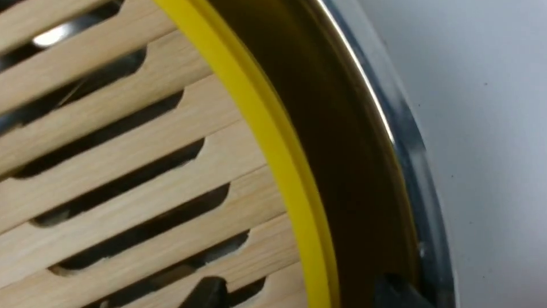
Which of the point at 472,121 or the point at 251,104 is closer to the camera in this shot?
the point at 251,104

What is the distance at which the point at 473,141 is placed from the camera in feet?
0.578

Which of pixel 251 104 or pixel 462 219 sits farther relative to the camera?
pixel 462 219

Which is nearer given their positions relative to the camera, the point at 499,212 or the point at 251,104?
the point at 251,104

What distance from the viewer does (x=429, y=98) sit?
17.5 centimetres

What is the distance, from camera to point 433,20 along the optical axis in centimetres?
17.3

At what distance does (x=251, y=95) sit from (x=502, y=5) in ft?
0.350

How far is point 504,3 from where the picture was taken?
174 millimetres

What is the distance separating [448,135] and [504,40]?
3.6 cm

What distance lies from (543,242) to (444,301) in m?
0.074

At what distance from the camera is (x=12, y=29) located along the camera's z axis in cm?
14.3

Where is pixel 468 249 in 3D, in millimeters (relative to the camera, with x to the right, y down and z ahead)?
(67, 33, 179)

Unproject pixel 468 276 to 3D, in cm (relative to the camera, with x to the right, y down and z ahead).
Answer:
(6.8, 4.3, 18.0)

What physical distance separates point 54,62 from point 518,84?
14.5cm

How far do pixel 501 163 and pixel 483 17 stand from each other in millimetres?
49

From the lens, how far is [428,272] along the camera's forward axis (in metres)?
0.126

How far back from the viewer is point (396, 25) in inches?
6.80

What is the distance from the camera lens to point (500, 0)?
17.4 cm

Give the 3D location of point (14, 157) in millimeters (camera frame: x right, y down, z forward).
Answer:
(-72, 1, 145)

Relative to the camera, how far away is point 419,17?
0.568ft
